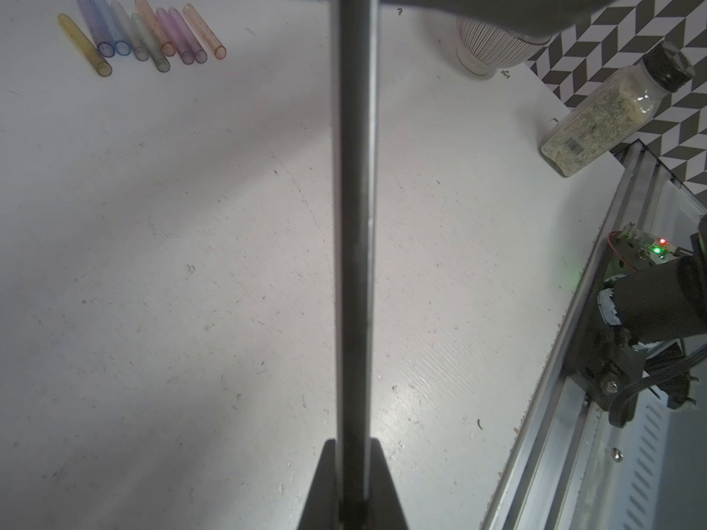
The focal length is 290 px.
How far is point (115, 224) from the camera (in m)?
0.185
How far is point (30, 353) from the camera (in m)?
0.153
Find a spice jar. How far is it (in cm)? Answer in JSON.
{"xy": [602, 116], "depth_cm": 30.7}
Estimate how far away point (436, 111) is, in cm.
32.0
